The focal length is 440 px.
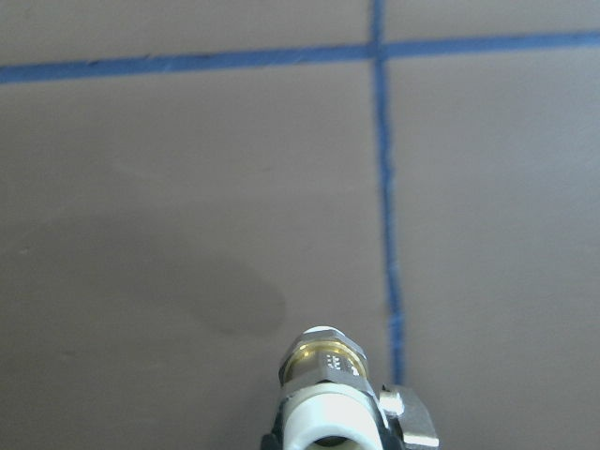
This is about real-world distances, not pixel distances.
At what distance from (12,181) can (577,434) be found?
436 millimetres

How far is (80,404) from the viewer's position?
267 mm

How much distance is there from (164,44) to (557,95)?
0.28 m

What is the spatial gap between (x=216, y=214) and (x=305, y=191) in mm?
60

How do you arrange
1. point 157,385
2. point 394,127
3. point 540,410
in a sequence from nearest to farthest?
point 157,385, point 394,127, point 540,410

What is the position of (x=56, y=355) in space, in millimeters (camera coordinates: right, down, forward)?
(-148, 78, 264)

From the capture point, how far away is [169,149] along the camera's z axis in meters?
0.27

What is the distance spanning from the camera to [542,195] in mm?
325

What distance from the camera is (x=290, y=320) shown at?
11.44 inches

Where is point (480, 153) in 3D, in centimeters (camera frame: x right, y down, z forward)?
(13.0, -5.4, 31.4)

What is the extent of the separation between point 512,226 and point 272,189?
17.9cm

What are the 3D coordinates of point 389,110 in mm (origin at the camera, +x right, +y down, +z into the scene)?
(61, -81, 300)

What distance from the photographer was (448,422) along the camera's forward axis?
31.4cm

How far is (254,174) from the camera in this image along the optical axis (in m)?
0.28

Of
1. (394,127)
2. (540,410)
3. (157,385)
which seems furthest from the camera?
(540,410)

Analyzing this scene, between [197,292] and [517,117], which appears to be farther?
[517,117]

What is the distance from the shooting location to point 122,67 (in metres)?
0.27

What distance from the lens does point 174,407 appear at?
277 millimetres

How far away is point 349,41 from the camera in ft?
0.96

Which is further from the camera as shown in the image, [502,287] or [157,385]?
[502,287]

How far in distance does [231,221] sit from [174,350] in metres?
0.09

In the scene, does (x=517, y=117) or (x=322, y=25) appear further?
(x=517, y=117)

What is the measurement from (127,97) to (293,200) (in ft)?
0.40
